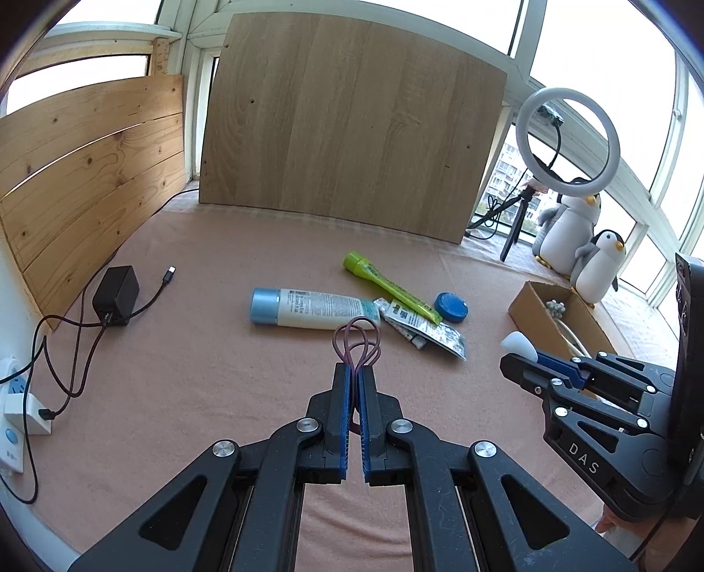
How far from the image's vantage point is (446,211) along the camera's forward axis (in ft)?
1.640

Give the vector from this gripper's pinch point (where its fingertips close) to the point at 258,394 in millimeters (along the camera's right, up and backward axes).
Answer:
(-85, -49, -91)

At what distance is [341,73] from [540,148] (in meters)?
0.453

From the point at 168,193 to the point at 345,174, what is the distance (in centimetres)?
36.6

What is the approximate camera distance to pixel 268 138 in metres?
0.403

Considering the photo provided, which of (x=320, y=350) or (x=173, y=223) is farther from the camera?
(x=173, y=223)

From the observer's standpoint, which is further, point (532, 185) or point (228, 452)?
point (532, 185)

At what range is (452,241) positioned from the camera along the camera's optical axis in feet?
1.758

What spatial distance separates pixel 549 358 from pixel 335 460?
0.509ft

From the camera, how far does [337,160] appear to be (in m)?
0.437

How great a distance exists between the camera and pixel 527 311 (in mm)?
353

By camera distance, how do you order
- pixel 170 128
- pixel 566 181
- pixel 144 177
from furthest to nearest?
pixel 566 181 → pixel 170 128 → pixel 144 177

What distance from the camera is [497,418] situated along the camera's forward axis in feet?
0.817

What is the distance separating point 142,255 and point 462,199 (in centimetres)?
57.8

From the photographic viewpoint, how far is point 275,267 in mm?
354

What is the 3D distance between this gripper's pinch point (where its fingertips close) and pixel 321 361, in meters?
0.139

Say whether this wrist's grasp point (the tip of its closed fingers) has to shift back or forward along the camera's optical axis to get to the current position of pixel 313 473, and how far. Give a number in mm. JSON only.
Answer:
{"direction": "back", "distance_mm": 67}

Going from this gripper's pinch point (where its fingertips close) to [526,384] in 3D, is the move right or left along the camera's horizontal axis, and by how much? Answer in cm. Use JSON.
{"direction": "right", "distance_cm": 10.7}

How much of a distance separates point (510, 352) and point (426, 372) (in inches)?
5.26

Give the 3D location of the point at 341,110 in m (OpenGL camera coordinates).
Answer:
(-0.020, 0.330, -0.386)

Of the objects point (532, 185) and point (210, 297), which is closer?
point (210, 297)

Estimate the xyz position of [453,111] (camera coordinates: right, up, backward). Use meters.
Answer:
(0.187, 0.352, -0.391)

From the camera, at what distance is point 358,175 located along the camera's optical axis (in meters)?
0.455

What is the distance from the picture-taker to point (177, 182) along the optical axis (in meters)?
0.454

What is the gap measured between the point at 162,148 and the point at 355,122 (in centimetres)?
37.4

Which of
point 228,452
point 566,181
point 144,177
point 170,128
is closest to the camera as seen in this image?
point 228,452

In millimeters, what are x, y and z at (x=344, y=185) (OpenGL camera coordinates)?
(-16, 210, -463)
